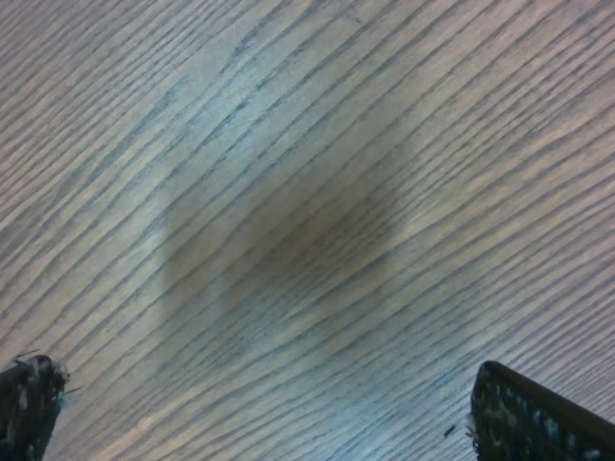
1. Compute the depth of the point at [13, 21] in camera coordinates. I need it in metres. A rough figure will do. Just the number.
0.18
2. Quick one: depth of the point at [160, 359] in metres? A rough figure will do. Just the number.
0.21
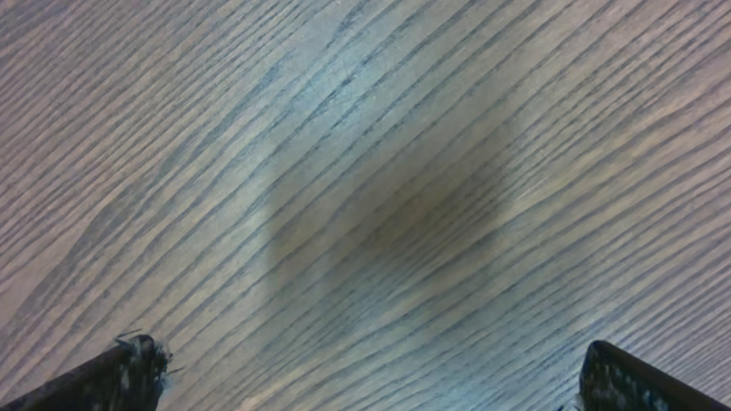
3. Compute the depth of the point at [488, 85] in camera coordinates. I need it in metres. A rough figure will do. Just the number.
0.19
4. Quick one: depth of the point at [239, 405] in metres? A rough figure will do. Just the number.
0.22
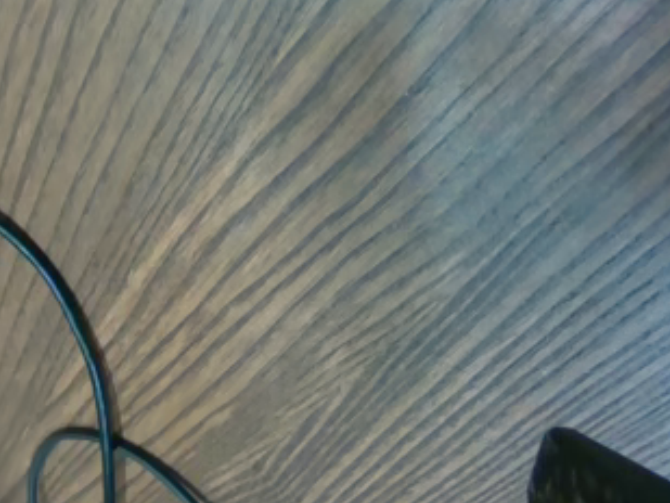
5. Compute the depth of the point at [527, 391] in camera coordinates. I need it in metres. A rough figure will do. Just the number.
0.20
6. Quick one: depth of the point at [467, 1] in metres? A rough figure will do. Just the number.
0.16
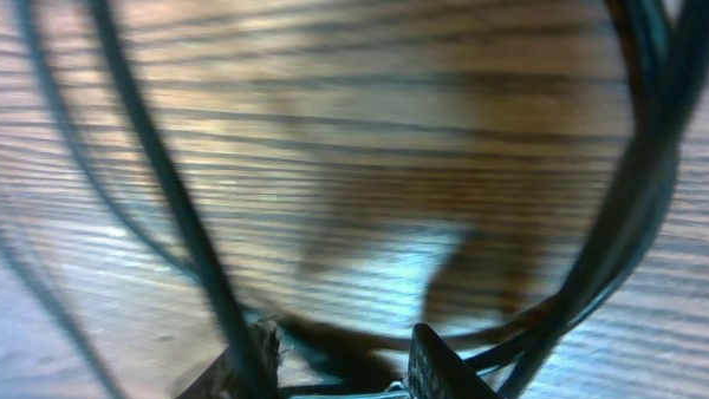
7. Compute the depth of the point at [415, 217] in camera coordinates. I need it in metres. A rough figure will do. Just the number.
0.09
8. Quick one: depth of the point at [101, 141] in metres? A rough figure will do. Just the number.
0.11
